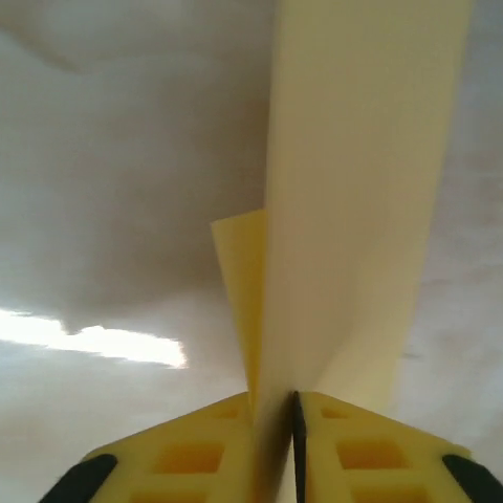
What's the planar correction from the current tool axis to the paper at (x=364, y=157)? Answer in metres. 0.025 m right, then 0.045 m up
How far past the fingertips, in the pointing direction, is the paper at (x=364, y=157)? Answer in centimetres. 5.5 cm
